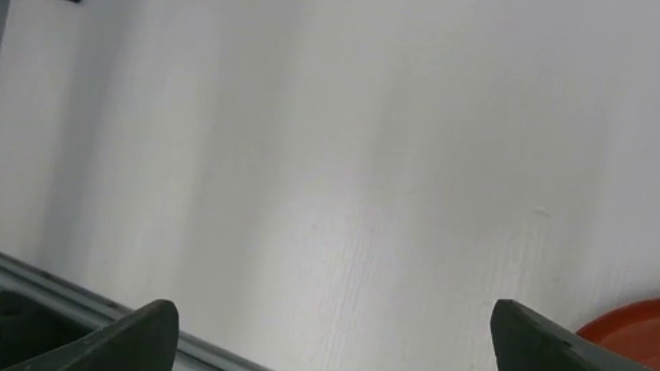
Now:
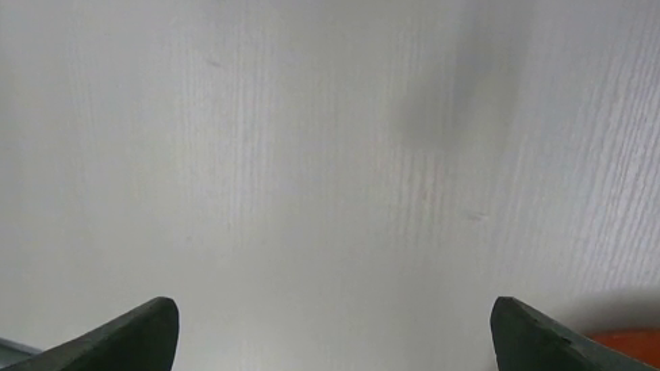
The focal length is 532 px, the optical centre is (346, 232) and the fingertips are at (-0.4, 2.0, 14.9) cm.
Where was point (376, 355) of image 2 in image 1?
[446, 336]
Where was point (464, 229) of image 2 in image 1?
[532, 222]
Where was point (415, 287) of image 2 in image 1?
[488, 271]
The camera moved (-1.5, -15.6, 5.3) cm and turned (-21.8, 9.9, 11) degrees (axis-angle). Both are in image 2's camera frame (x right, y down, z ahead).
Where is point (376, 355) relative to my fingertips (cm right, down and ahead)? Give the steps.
Same point in image 1: (446, 336)
Lens distortion: small
Corrected for the turn = (446, 336) rotated by (21.8, -9.9, -11) degrees = (351, 120)
Disparity in y = 120 - 355 = -235 px
Pixels from centre = 120 - 232 = -112 px
Depth = (focal length * move down - pixels from centre * move ahead) / disparity = (532 * (-15.6) - (-112) * 5.3) / (-235) = (-8299.2 - (-593.6)) / (-235) = -7705.6 / (-235) = 32.8 cm
Right of the camera = (x - centre x) * depth / focal length = (376 - 346) * 32.8 / 532 = 1.8 cm
Down from the camera = (y - centre y) * depth / focal length = (355 - 232) * 32.8 / 532 = 7.6 cm
Offset = (right, down, depth) - fingertips = (1.8, 7.6, 32.8) - (-0.4, 2.0, 14.9) = (2.2, 5.6, 17.9) cm
Between the fingers? no
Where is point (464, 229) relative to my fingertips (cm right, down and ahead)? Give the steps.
Same point in image 1: (532, 222)
Lens distortion: small
Corrected for the turn = (532, 222) rotated by (21.8, -9.9, -11) degrees = (420, -16)
Disparity in y = -16 - 229 = -245 px
Pixels from centre = -16 - 232 = -248 px
Depth = (focal length * move down - pixels from centre * move ahead) / disparity = (532 * (-15.6) - (-248) * 5.3) / (-245) = (-8299.2 - (-1314.4)) / (-245) = -6984.8 / (-245) = 28.5 cm
Right of the camera = (x - centre x) * depth / focal length = (464 - 346) * 28.5 / 532 = 6.3 cm
Down from the camera = (y - centre y) * depth / focal length = (229 - 232) * 28.5 / 532 = -0.2 cm
Offset = (right, down, depth) - fingertips = (6.3, -0.2, 28.5) - (-0.4, 2.0, 14.9) = (6.7, -2.2, 13.6) cm
Between the fingers? no
